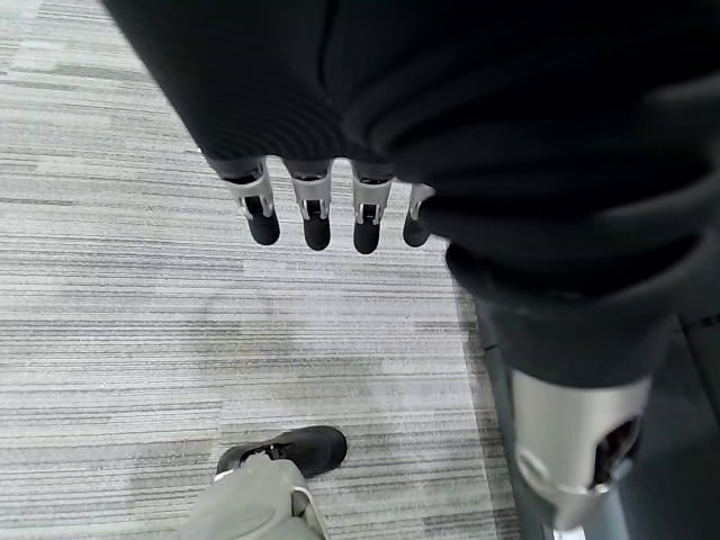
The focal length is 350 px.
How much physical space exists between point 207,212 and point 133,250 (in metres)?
0.138

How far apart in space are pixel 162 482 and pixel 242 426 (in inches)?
4.70

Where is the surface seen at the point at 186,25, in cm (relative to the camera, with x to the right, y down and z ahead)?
(-2.5, -3.7, 4.9)

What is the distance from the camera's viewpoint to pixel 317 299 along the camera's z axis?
632 mm

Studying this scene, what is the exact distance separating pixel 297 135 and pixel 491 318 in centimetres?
5.9

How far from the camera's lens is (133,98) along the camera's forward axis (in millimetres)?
721

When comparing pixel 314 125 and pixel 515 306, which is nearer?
pixel 515 306

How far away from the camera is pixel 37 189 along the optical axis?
23.85 inches

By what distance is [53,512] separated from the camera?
453 mm

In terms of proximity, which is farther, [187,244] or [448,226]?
[187,244]

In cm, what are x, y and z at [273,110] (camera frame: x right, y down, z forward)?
(-1.9, -3.6, 7.1)

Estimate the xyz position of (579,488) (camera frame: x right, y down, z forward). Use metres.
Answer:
(0.039, 0.037, 0.066)

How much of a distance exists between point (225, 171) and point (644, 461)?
0.621m

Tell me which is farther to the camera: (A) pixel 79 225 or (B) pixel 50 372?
(A) pixel 79 225

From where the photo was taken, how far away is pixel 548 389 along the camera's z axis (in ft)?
0.200

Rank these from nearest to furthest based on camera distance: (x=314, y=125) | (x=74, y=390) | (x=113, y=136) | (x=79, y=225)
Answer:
(x=314, y=125), (x=74, y=390), (x=79, y=225), (x=113, y=136)

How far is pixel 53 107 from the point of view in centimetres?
67.7

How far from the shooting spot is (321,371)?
1.924ft

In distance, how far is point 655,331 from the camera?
0.158 feet

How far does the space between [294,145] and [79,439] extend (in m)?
0.602

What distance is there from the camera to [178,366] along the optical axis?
54.7 cm

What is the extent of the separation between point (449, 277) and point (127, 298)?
0.566 meters

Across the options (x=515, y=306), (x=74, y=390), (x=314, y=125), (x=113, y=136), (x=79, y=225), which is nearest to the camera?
(x=515, y=306)
